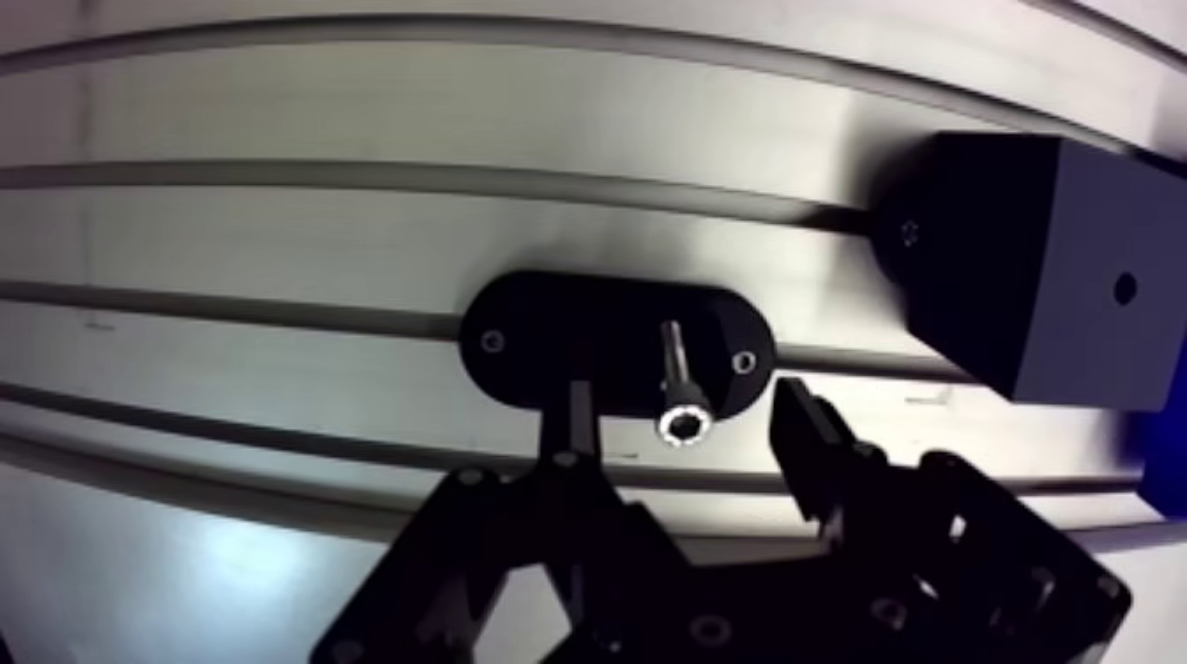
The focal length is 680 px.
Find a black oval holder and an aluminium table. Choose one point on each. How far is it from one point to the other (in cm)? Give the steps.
Black oval holder: pixel (529, 336), depth: about 21.6 cm
Aluminium table: pixel (265, 230), depth: about 21.7 cm
Difference in the image plane: about 10.0 cm
Depth difference = 21.7 - 21.6 = 0.1 cm
Straight-line distance = sqrt(difference in the image plane^2 + depth difference^2) = sqrt(10.0^2 + 0.1^2) = 10.0 cm
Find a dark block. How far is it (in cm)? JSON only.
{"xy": [1043, 248], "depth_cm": 14.5}
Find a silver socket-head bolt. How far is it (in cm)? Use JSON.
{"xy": [677, 375], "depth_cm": 18.6}
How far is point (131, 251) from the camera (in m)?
0.219
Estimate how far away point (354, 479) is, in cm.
24.3
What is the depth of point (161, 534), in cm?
23.9
